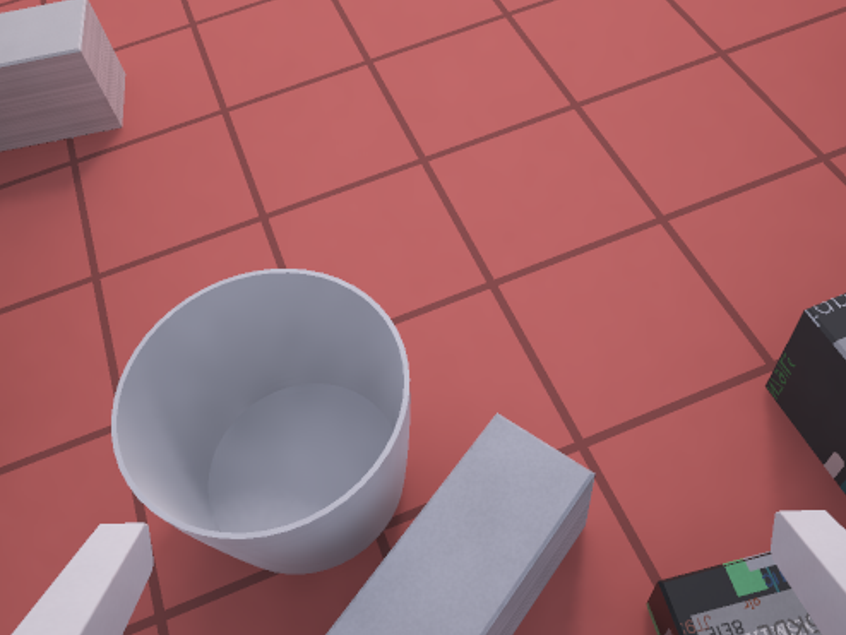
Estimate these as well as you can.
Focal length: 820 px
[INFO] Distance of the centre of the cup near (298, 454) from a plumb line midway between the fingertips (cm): 6.3 cm
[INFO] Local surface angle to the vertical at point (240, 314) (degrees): 7°
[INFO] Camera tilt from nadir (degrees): 34°
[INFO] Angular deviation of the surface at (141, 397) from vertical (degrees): 6°
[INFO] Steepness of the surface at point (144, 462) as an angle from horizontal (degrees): 83°
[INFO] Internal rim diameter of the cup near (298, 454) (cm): 6.2 cm
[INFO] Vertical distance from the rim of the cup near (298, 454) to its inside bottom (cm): 4.3 cm
